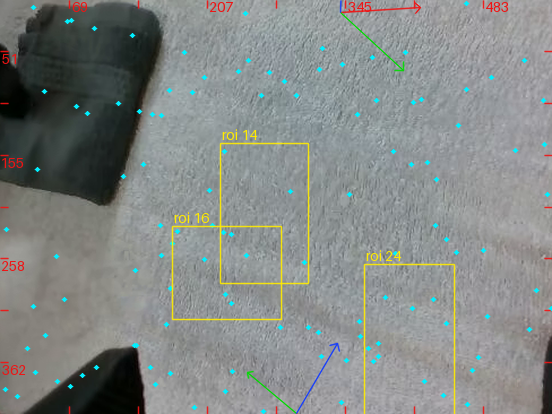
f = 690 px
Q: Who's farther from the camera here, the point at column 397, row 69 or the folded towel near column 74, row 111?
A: The folded towel near column 74, row 111 sits farther back.
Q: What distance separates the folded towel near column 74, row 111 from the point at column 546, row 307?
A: Straight line: 37.5 cm.
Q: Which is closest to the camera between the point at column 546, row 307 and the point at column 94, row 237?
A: The point at column 546, row 307, it seems.
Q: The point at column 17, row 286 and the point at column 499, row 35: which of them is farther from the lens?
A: The point at column 17, row 286 is the more distant one.
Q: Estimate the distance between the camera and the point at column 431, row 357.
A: Estimated at 37.9 cm.
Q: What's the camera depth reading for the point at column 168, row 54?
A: Around 54.2 cm.
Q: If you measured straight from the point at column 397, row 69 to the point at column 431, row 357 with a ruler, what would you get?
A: Straight line: 18.1 cm.
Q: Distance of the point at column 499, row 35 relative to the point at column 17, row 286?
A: About 40.9 cm.
